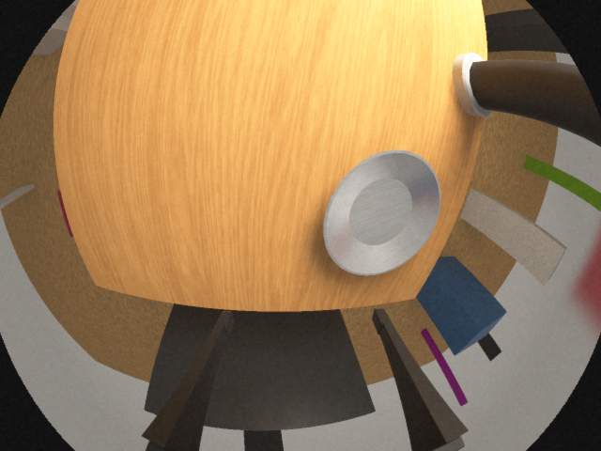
Input: Given the plate at (382, 212) and the spot at (201, 196), return the one closer to the camera.
Output: Comparing the plate at (382, 212) and the spot at (201, 196), the smaller distance from the camera belongs to the spot at (201, 196).
Input: The spot at (423, 185) — depth?
Output: The spot at (423, 185) is at a depth of 7.6 inches.
Input: Between the spot at (332, 314) and the spot at (512, 151), what's closest to the camera?
Output: Comparing the spot at (332, 314) and the spot at (512, 151), the smaller distance from the camera belongs to the spot at (332, 314).
Input: Say the depth of the spot at (315, 363).
Output: The spot at (315, 363) lies at roughly 19.5 inches from the camera.
Input: distance from camera to the spot at (487, 188)?
Output: As far as I can tell, the spot at (487, 188) is 47.4 inches from the camera.
Input: From where this photo was taken, how far away is the spot at (339, 274)?
Output: The spot at (339, 274) lies at roughly 10.0 inches from the camera.
Input: Measure the straight-line distance from the spot at (487, 188) to the plate at (382, 212).
Output: The actual distance between the spot at (487, 188) and the plate at (382, 212) is close to 75.1 inches.
